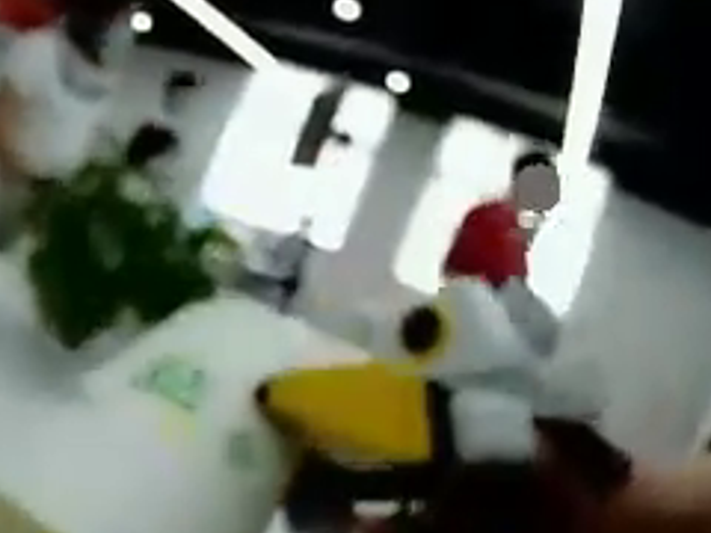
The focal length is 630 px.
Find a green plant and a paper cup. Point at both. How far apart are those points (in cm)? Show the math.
Green plant: at (114, 247), depth ≈ 79.1 cm
Paper cup: at (152, 481), depth ≈ 11.2 cm
Difference across the image ≈ 20.1 cm
Depth difference = 79.1 - 11.2 = 67.9 cm
Distance = √(difference across the image² + depth difference²) = √(20.1² + 67.9²) = 70.8 cm
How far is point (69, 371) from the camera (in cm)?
89.7
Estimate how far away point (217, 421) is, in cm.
12.7
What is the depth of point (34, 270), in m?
0.862
